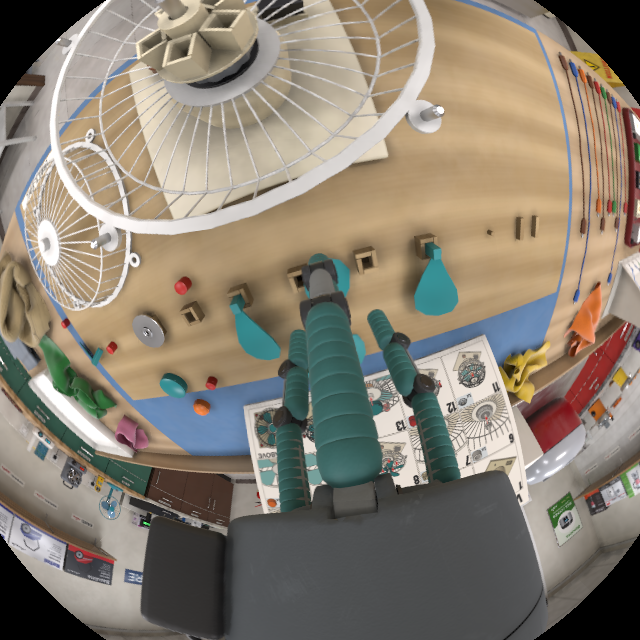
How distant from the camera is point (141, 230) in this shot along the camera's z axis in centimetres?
9.1

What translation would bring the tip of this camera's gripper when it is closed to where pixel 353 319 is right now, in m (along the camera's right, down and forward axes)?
(0.029, 0.003, 0.096)

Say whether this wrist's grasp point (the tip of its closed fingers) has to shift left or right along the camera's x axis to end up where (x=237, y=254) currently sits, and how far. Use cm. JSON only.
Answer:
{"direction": "left", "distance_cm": 9.4}

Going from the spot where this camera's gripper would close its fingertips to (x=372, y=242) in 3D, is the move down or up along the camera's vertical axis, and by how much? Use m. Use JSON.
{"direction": "up", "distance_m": 0.075}

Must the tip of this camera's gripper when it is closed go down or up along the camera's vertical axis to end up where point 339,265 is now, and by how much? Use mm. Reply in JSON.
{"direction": "up", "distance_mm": 51}

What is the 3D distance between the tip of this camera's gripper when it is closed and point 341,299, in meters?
0.090

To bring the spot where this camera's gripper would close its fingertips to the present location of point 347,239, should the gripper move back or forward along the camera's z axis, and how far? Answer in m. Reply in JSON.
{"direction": "forward", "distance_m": 0.042}

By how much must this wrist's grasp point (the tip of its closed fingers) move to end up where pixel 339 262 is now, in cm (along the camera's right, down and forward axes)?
(0.9, -5.4, 5.1)

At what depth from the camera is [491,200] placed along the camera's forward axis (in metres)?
0.191

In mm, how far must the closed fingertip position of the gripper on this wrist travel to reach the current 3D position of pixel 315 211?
103

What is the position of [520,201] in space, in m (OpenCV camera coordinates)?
(0.253, -0.149, 0.187)

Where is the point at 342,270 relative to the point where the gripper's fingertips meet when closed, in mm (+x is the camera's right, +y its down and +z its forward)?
(12, -47, 55)

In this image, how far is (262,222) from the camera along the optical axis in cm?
20.3

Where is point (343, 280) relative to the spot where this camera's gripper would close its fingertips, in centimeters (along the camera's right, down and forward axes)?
(1.4, -3.7, 5.9)

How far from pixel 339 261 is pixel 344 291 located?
0.032 metres

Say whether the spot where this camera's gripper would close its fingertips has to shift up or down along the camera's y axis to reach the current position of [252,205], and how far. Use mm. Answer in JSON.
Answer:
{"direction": "up", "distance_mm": 48}

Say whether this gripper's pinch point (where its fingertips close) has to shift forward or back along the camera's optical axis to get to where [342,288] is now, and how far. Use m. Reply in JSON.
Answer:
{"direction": "forward", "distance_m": 0.061}

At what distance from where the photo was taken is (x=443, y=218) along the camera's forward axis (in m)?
0.206

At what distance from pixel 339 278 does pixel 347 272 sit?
11 mm
